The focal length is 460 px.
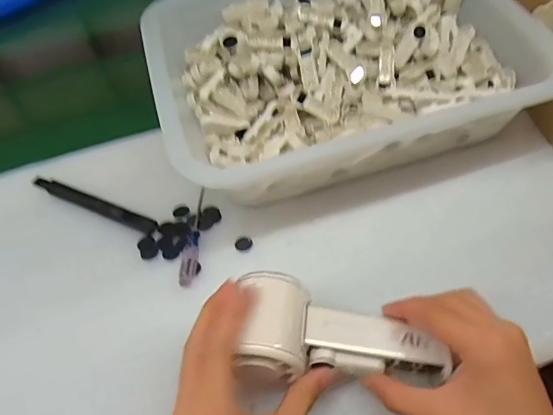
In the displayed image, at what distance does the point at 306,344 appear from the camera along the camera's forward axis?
29.9cm

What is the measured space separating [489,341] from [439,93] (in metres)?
0.260

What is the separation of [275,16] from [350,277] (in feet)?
0.880

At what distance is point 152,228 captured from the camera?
0.419 m

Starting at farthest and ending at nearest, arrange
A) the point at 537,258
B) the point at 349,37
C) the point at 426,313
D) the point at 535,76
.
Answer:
the point at 349,37, the point at 535,76, the point at 537,258, the point at 426,313

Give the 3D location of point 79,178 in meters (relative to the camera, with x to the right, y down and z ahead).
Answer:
(-0.188, -0.028, 0.461)

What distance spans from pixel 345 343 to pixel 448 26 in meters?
0.359

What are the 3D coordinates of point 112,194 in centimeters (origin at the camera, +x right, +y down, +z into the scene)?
(-15.1, -1.2, 44.2)

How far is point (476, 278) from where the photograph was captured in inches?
14.27

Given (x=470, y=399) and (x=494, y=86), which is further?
(x=494, y=86)

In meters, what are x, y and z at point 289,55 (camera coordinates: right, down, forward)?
(0.013, -0.154, 0.470)

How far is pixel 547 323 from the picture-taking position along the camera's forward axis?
0.340m

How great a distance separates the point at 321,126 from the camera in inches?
17.25

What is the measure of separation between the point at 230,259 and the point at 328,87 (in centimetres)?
19.4

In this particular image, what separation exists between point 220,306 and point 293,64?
10.71 inches

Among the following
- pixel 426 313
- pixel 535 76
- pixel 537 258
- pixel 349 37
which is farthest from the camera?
pixel 349 37

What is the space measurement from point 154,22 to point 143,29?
0.053 feet

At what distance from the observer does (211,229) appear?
16.30 inches

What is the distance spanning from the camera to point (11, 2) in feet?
2.195

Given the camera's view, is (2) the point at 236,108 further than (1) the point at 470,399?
Yes

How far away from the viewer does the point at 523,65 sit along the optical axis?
0.420 m

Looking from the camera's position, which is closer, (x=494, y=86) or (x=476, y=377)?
(x=476, y=377)

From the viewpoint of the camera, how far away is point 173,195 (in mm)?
440
